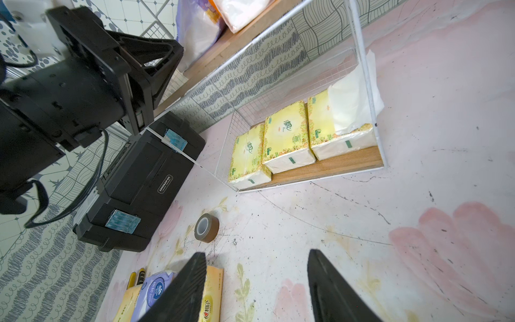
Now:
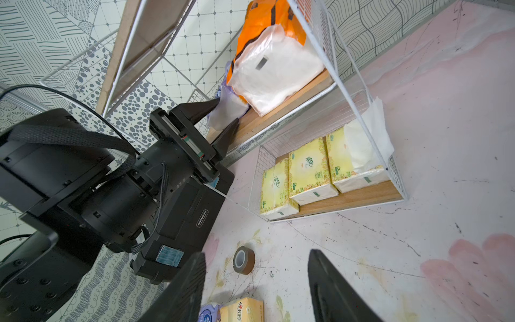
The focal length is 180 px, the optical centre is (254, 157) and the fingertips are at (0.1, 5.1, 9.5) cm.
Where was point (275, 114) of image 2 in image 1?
[252, 27]
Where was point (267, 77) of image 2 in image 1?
out of view
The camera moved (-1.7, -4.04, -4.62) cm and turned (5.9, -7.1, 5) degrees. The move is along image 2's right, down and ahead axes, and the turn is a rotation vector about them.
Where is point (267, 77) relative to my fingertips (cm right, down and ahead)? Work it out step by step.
In image 1: out of view, so can't triangulate
Estimated depth ≈ 17.8 cm
Right of the camera ≈ 1.3 cm
Down from the camera ≈ -7.4 cm
From the fingertips = (right, down, depth) − fingertips = (1.3, -7.4, 17.8) − (0.1, 5.1, 9.5) = (1.2, -12.5, 8.3) cm
Would closing now pinch that exact spot? no
